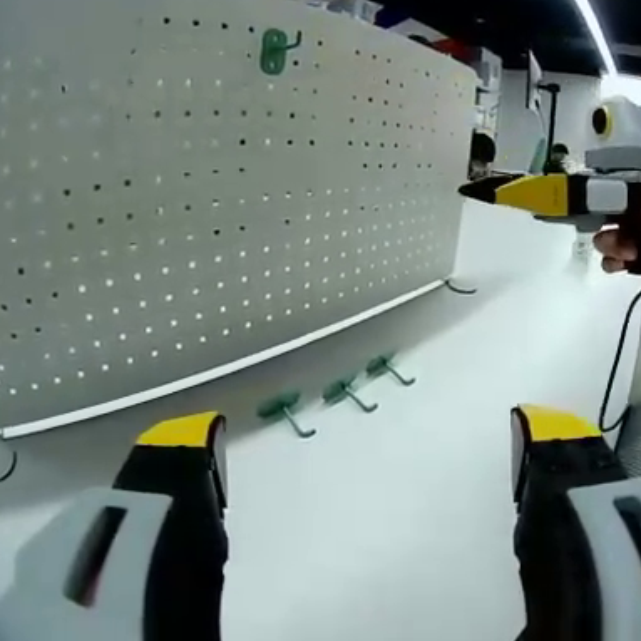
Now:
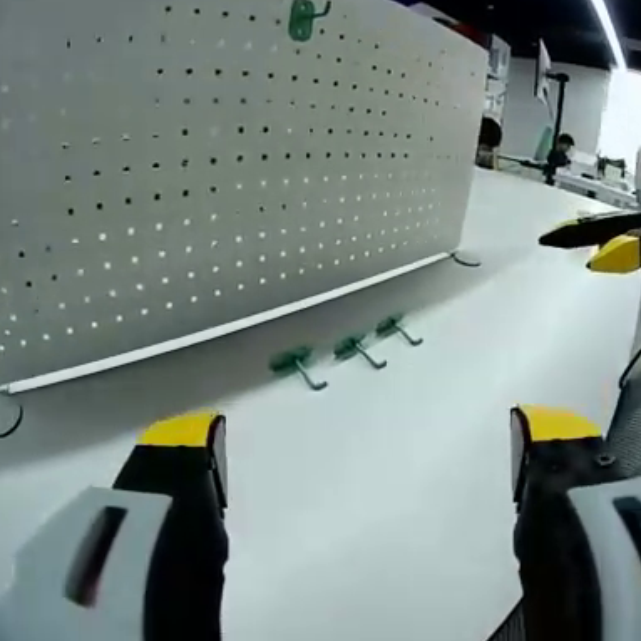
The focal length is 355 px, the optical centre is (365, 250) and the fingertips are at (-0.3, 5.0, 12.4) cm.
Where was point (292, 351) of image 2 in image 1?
[280, 397]
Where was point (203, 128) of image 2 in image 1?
[178, 170]
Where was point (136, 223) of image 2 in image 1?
[122, 271]
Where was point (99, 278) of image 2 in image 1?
[84, 329]
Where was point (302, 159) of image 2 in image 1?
[283, 196]
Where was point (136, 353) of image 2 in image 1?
[125, 400]
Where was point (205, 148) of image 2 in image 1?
[182, 191]
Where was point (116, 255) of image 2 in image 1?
[99, 305]
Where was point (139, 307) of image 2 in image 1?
[125, 356]
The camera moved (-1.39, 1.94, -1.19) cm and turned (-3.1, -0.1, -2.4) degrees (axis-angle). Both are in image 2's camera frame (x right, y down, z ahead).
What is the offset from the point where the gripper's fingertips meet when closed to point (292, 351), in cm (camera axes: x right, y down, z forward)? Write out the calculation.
Same point in image 1: (280, 397)
Lens distortion: too large to triangulate
Estimated depth ≈ 31.7 cm
Right of the camera ≈ -6.9 cm
Down from the camera ≈ 9.4 cm
Offset = (right, down, depth) - fingertips = (-6.9, 9.4, 31.7) - (-0.3, 5.0, 12.4) = (-6.6, 4.4, 19.3) cm
Would closing now pinch that exact spot? no
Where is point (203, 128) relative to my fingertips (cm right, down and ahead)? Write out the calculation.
Same point in image 1: (178, 170)
Lens distortion: too large to triangulate
Estimated depth ≈ 26.2 cm
Right of the camera ≈ -13.6 cm
Down from the camera ≈ -10.3 cm
Offset = (right, down, depth) - fingertips = (-13.6, -10.3, 26.2) - (-0.3, 5.0, 12.4) = (-13.3, -15.3, 13.8) cm
Would closing now pinch that exact spot? no
